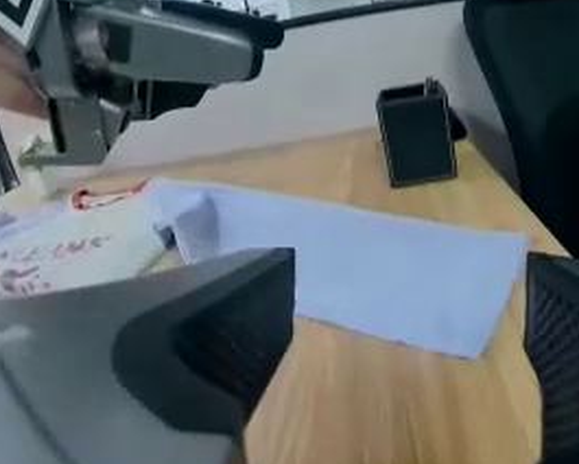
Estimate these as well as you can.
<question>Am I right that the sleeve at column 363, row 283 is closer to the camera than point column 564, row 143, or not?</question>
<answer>yes</answer>
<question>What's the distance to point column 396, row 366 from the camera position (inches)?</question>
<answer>~9 in</answer>
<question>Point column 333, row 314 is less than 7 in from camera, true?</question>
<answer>no</answer>
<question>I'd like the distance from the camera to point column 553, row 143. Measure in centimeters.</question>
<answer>~45 cm</answer>
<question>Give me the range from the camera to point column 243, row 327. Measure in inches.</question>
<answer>~3 in</answer>
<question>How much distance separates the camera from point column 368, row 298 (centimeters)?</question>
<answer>~28 cm</answer>
